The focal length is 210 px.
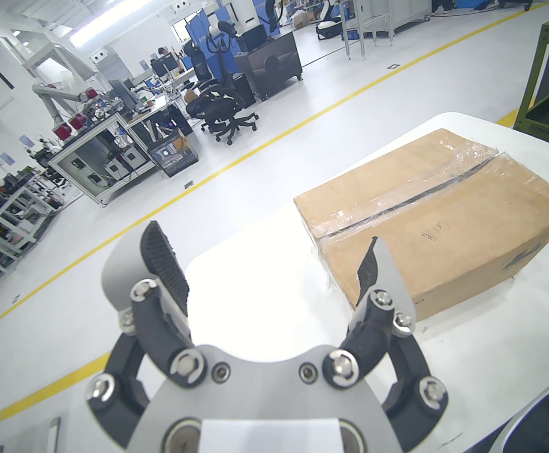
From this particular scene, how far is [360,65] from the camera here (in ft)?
9.50

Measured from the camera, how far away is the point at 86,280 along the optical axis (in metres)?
1.91

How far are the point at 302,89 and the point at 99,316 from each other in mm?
3728

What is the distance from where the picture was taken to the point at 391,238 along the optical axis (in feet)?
0.90

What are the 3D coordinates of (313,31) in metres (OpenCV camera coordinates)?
(1.167, -5.009, 4.903)

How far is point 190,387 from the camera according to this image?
57 millimetres

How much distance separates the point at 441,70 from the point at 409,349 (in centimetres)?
334.2

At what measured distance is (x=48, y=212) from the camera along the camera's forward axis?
3616 mm

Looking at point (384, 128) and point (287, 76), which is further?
point (287, 76)

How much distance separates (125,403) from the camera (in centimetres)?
6.3

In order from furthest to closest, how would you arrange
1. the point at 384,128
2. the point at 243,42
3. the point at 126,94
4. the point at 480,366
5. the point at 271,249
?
the point at 243,42, the point at 126,94, the point at 384,128, the point at 271,249, the point at 480,366

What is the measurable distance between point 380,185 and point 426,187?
0.07 m

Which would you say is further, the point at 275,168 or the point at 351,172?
the point at 275,168

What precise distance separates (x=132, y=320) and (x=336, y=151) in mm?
1982

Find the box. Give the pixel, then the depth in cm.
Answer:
(429,223), 26.6 cm

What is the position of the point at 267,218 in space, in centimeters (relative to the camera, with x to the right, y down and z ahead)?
(0.2, -3.1, 63.1)

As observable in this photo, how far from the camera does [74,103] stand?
2.96 meters

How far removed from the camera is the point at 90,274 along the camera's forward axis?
1.96 meters
